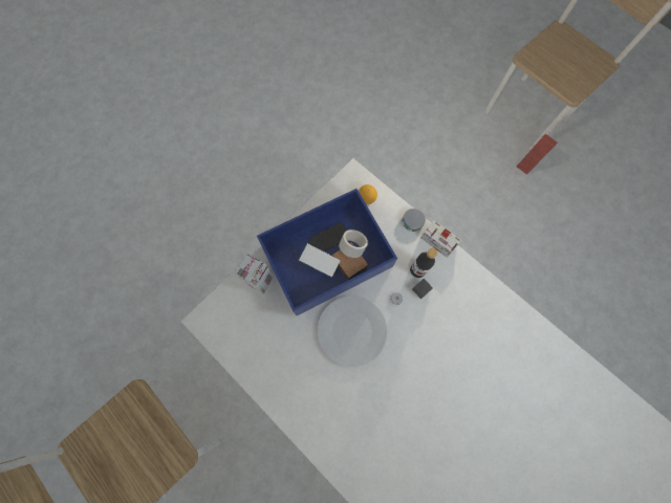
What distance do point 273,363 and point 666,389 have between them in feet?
6.963

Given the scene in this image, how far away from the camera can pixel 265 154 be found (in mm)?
2463

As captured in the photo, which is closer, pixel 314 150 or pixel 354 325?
pixel 354 325

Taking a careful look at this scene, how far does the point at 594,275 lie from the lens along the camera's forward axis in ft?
7.299

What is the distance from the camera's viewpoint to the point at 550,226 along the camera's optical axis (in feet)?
7.584

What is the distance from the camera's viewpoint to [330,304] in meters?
1.384

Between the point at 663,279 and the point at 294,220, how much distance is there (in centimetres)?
221.9

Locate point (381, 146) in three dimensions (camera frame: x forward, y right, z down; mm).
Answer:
(2477, 294, -678)

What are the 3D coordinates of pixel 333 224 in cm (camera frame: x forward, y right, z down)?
(148.8, -0.6, -10.3)

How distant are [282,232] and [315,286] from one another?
0.766ft

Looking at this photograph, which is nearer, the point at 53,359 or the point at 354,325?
the point at 354,325

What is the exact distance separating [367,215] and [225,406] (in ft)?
4.367

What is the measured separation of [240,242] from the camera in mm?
2292

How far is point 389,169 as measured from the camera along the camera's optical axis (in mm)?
2428

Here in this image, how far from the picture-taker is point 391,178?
2.409m

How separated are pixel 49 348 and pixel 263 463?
1.336 metres

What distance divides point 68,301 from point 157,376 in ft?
2.287

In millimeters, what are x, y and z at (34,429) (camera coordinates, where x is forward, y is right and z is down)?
(2001, -1568, 924)

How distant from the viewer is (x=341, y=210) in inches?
59.13

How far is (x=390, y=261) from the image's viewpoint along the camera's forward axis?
4.341 ft
